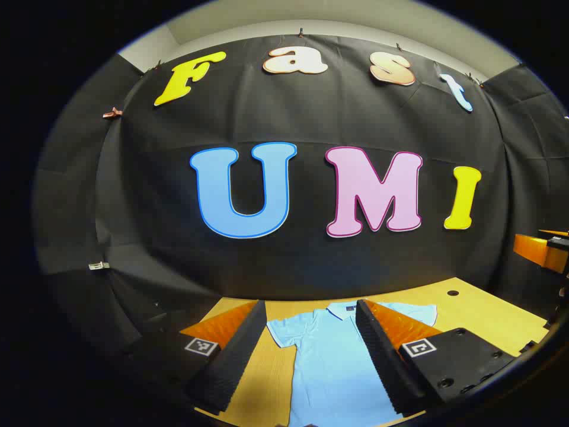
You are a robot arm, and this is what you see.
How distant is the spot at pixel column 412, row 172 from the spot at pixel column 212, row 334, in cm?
67.5 cm
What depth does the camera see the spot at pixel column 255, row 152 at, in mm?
548 mm
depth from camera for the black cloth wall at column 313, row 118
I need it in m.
0.537 m
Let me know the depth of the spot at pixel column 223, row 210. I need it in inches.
22.6 in
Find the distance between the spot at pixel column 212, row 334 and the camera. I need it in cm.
8.5 cm
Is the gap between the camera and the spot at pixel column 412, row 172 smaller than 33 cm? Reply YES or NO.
NO
